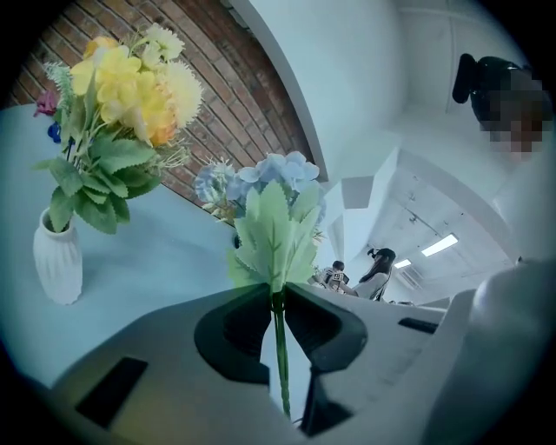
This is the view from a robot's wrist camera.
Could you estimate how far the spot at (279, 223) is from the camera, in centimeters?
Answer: 9.6
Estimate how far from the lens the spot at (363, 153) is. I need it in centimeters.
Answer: 77.2
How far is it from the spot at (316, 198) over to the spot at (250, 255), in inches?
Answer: 2.9
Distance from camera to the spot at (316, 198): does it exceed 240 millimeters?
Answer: no
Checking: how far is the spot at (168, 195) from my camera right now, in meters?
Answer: 0.429
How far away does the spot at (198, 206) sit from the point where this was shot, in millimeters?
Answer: 595
